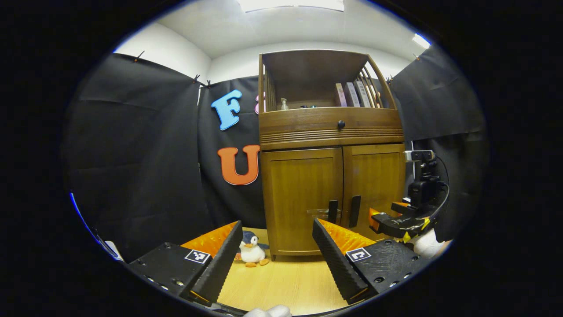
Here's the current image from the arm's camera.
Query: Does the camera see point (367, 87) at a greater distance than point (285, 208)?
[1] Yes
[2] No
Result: [1]
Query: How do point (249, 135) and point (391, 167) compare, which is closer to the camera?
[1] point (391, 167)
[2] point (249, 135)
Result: [1]
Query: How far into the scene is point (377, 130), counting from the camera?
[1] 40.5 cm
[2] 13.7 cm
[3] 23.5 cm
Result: [1]
